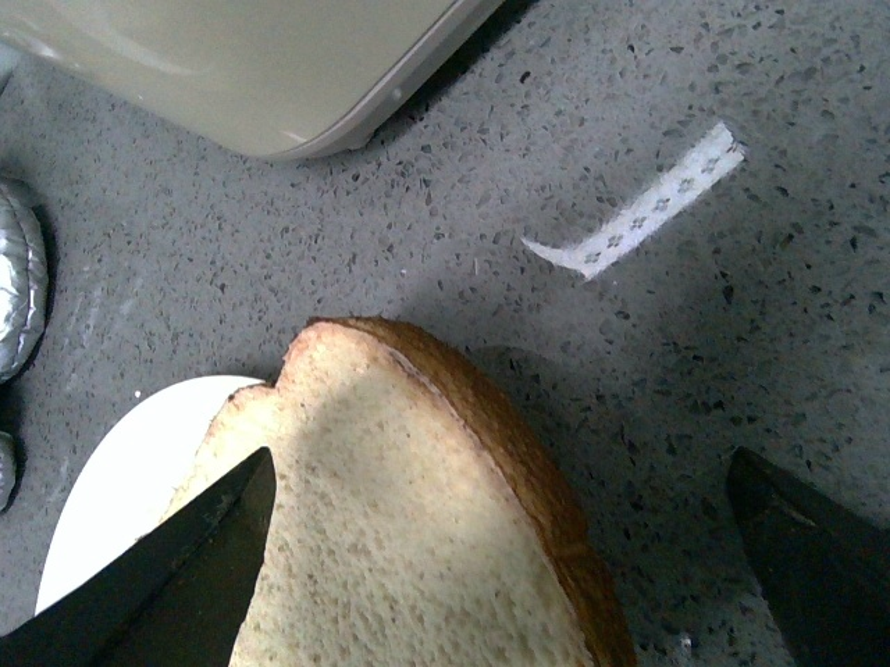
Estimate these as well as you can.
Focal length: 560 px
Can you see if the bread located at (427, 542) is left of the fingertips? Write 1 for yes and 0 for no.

1

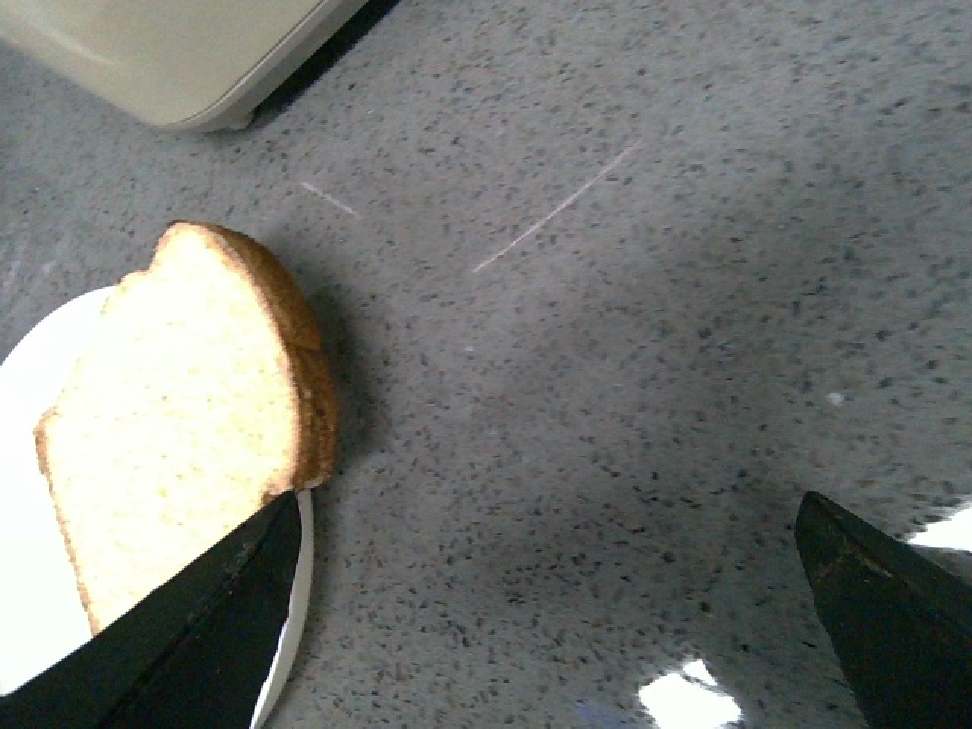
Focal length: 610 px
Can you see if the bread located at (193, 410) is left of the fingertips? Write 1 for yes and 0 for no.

1

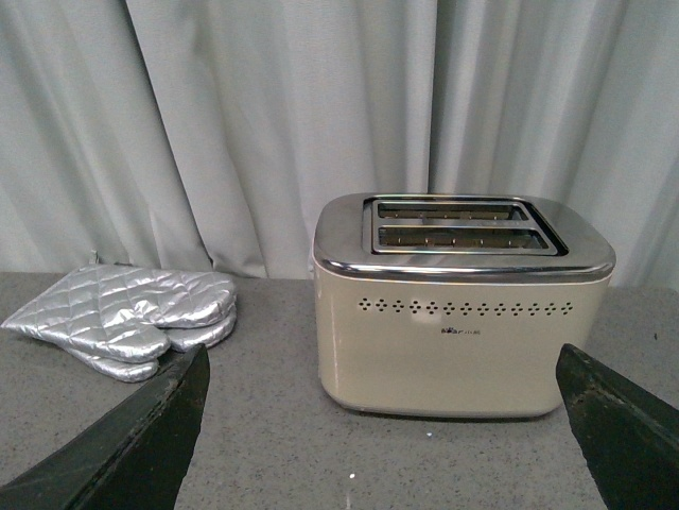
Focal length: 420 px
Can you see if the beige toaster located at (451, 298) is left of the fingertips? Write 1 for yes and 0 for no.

0

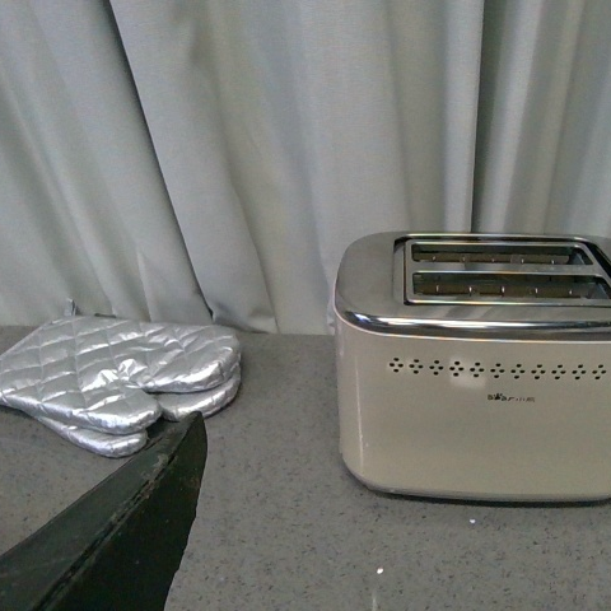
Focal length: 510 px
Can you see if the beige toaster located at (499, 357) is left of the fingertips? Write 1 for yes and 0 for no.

0

